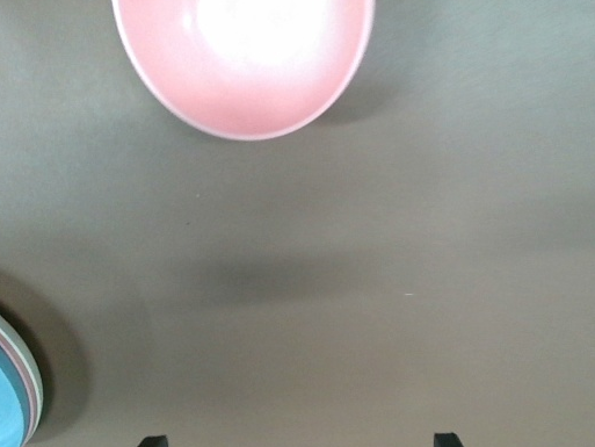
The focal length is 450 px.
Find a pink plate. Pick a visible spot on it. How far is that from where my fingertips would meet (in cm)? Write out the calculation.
Where the fingertips would meet: pixel (303, 440), depth ~ 16.4 cm
Pink plate: pixel (244, 66), depth ~ 28.3 cm
Forward = object depth - fingertip depth = 28.3 - 16.4 = 11.9 cm
Right of the fingertips ~ -4.6 cm
Down from the fingertips ~ -19.3 cm
Total distance = sqrt(forward**2 + right**2 + down**2) = sqrt(11.9**2 + (-4.6)**2 + (-19.3)**2) = 23.1 cm
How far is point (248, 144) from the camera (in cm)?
31.1
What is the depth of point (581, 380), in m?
0.364
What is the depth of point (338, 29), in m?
0.255
